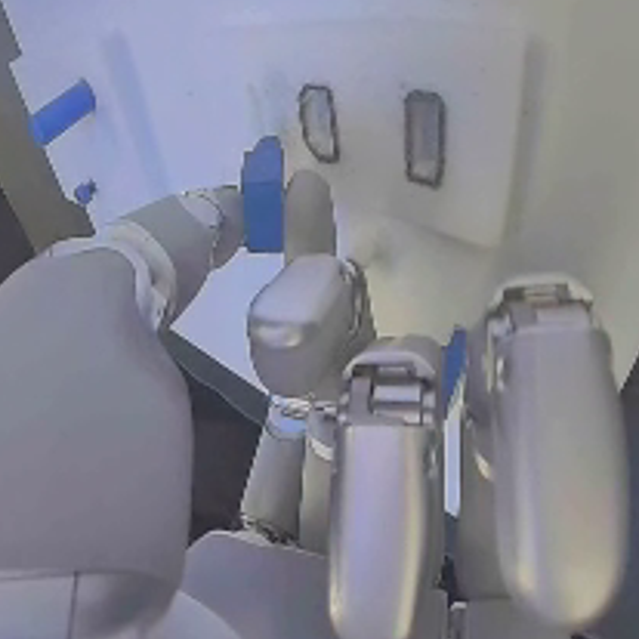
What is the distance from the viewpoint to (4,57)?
0.270 m

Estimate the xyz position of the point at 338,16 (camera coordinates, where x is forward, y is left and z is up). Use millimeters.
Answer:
(115, -8, 73)

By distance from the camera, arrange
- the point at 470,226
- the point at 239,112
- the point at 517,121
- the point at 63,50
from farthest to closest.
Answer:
1. the point at 63,50
2. the point at 239,112
3. the point at 470,226
4. the point at 517,121

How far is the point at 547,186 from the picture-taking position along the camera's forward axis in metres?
0.112

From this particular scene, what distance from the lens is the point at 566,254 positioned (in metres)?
0.120

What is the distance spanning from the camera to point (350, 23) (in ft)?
0.371

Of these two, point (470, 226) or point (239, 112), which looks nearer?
point (470, 226)

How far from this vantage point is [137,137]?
204mm

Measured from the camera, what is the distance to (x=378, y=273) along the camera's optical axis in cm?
17.3

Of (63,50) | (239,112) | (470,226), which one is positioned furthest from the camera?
(63,50)

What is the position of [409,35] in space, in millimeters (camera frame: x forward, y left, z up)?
(104, -27, 61)

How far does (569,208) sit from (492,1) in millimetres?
51

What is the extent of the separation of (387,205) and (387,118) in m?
0.026

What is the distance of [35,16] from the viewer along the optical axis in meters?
0.203

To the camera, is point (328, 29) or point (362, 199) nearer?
point (328, 29)

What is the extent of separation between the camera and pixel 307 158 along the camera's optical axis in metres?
0.150

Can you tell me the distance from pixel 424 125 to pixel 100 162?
213 mm

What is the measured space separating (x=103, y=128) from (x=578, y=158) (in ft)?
0.761

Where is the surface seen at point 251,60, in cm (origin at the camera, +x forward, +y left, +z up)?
(13.9, 2.2, 7.6)

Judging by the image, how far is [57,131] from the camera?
183mm

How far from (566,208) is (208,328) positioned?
0.261m

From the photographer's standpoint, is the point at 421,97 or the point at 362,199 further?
the point at 362,199
